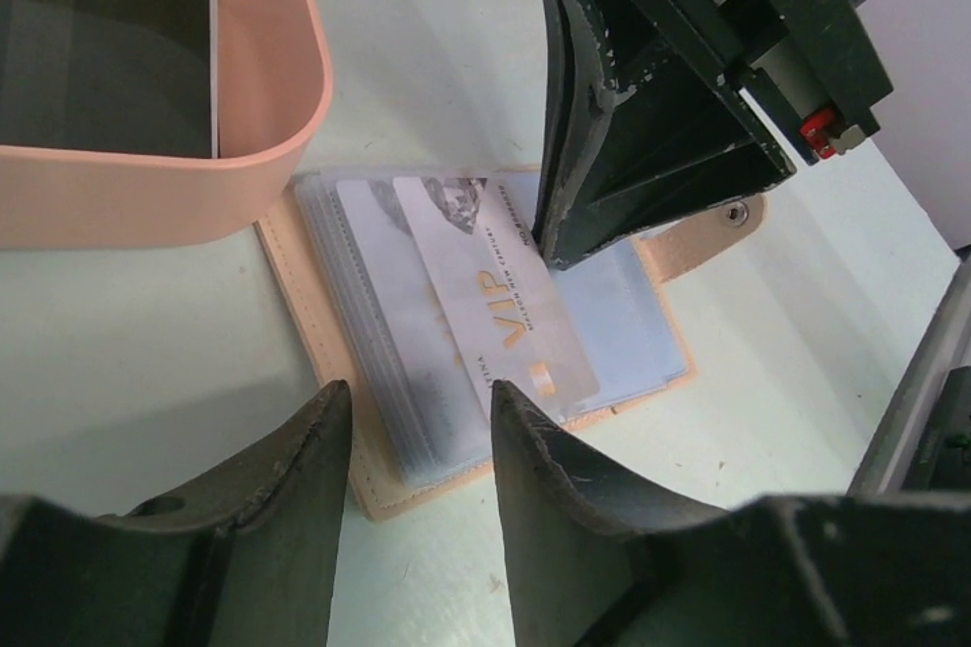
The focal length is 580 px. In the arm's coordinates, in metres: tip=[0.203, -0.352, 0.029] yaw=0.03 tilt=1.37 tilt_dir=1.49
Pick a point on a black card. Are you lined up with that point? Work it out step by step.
Black card: at (88, 74)
Spot straight below the gripper: (400, 407)
Gap right in the picture ≈ -0.094 m
Gap up in the picture ≈ 0.074 m
Picture right, in the arm's axes = (cos(yaw), sin(yaw)) = (cos(0.03), sin(0.03)) = (1.000, 0.030)
Picture up, in the arm's axes = (-sin(yaw), cos(yaw)) = (-0.030, 1.000)
Move = gap right × picture right + gap up × picture up = -0.094 × (1.000, 0.030) + 0.074 × (-0.030, 1.000) = (-0.096, 0.071) m
Goal = tip + move = (0.203, -0.352) + (-0.096, 0.071) = (0.107, -0.281) m
Distance to move = √((-0.096)² + 0.071²) = 0.119 m
Lined up (within 0.02 m)? 0.119 ≥ 0.02, so no
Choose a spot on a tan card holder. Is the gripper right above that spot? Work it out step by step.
Tan card holder: at (310, 310)
Spot straight below the gripper: (400, 407)
Gap right in the picture ≈ -0.025 m
Gap up in the picture ≈ 0.028 m
Picture right, in the arm's axes = (cos(yaw), sin(yaw)) = (cos(0.03), sin(0.03)) = (1.000, 0.030)
Picture up, in the arm's axes = (-sin(yaw), cos(yaw)) = (-0.030, 1.000)
Move = gap right × picture right + gap up × picture up = -0.025 × (1.000, 0.030) + 0.028 × (-0.030, 1.000) = (-0.026, 0.027) m
Goal = tip + move = (0.203, -0.352) + (-0.026, 0.027) = (0.177, -0.325) m
Distance to move = √((-0.026)² + 0.027²) = 0.037 m
Lined up (within 0.02 m)? 0.037 ≥ 0.02, so no
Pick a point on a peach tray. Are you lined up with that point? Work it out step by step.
Peach tray: at (122, 182)
Spot straight below the gripper: (400, 407)
Gap right in the picture ≈ -0.077 m
Gap up in the picture ≈ 0.029 m
Picture right, in the arm's axes = (cos(yaw), sin(yaw)) = (cos(0.03), sin(0.03)) = (1.000, 0.030)
Picture up, in the arm's axes = (-sin(yaw), cos(yaw)) = (-0.030, 1.000)
Move = gap right × picture right + gap up × picture up = -0.077 × (1.000, 0.030) + 0.029 × (-0.030, 1.000) = (-0.078, 0.027) m
Goal = tip + move = (0.203, -0.352) + (-0.078, 0.027) = (0.125, -0.325) m
Distance to move = √((-0.078)² + 0.027²) = 0.083 m
Lined up (within 0.02 m)? 0.083 ≥ 0.02, so no
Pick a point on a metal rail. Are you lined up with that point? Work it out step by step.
Metal rail: at (931, 376)
Spot straight below the gripper: (400, 407)
Gap right in the picture ≈ 0.349 m
Gap up in the picture ≈ 0.074 m
Picture right, in the arm's axes = (cos(yaw), sin(yaw)) = (cos(0.03), sin(0.03)) = (1.000, 0.030)
Picture up, in the arm's axes = (-sin(yaw), cos(yaw)) = (-0.030, 1.000)
Move = gap right × picture right + gap up × picture up = 0.349 × (1.000, 0.030) + 0.074 × (-0.030, 1.000) = (0.347, 0.084) m
Goal = tip + move = (0.203, -0.352) + (0.347, 0.084) = (0.550, -0.268) m
Distance to move = √(0.347² + 0.084²) = 0.357 m
Lined up (within 0.02 m)? 0.357 ≥ 0.02, so no
